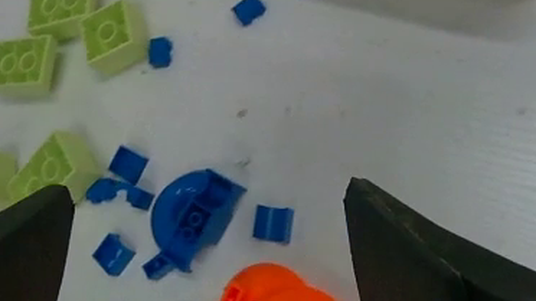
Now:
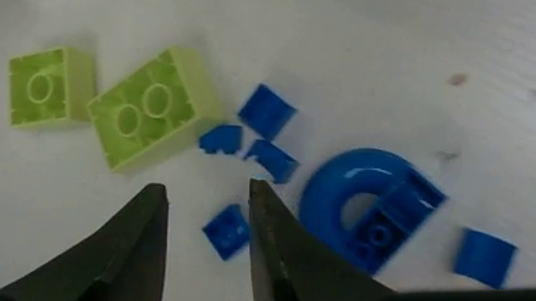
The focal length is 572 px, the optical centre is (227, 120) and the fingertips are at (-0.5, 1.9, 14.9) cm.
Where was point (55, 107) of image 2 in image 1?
out of view
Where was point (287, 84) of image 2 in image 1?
[140, 144]
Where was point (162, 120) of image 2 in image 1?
[55, 181]
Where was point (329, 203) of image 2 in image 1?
[169, 211]
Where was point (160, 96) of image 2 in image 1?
[52, 165]
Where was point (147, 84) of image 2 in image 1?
[44, 160]
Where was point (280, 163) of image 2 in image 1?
[142, 198]
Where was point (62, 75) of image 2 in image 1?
out of view
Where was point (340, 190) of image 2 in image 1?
[176, 201]
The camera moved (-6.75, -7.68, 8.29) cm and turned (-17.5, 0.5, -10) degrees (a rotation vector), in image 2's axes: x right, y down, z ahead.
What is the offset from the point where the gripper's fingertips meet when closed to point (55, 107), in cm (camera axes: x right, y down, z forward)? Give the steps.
Match in image 1: out of view, so can't triangulate
Depth ~ 24.1 cm
Right of the camera = (x - centre x) * depth / focal length = (55 - 227) * 24.1 / 572 = -7.2 cm
Down from the camera = (y - centre y) * depth / focal length = (107 - 120) * 24.1 / 572 = -0.5 cm
From the fingertips = (right, down, depth) - fingertips = (-7.2, -0.5, 24.1) - (-0.5, 1.9, 14.9) = (-6.7, -2.4, 9.2) cm
Between the fingers? no
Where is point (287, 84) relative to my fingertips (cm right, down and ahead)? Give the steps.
Match in image 1: (140, 144)
Lens distortion: small
Without the rotation = (140, 144) rotated by (17.5, -0.5, 10) degrees = (144, -50)
Parallax in x = 144 - 287 = -143 px
Pixels from centre = 144 - 227 = -83 px
Depth = (focal length * move right - pixels from centre * move ahead) / parallax = (572 * (-6.75) - (-83) * 8.29) / (-143) = (-3861 - (-688.07)) / (-143) = -3172.93 / (-143) = 22.2 cm
Right of the camera = (x - centre x) * depth / focal length = (287 - 227) * 22.2 / 572 = 2.3 cm
Down from the camera = (y - centre y) * depth / focal length = (84 - 120) * 22.2 / 572 = -1.4 cm
From the fingertips = (right, down, depth) - fingertips = (2.3, -1.4, 22.2) - (-0.5, 1.9, 14.9) = (2.8, -3.3, 7.3) cm
Between the fingers? no
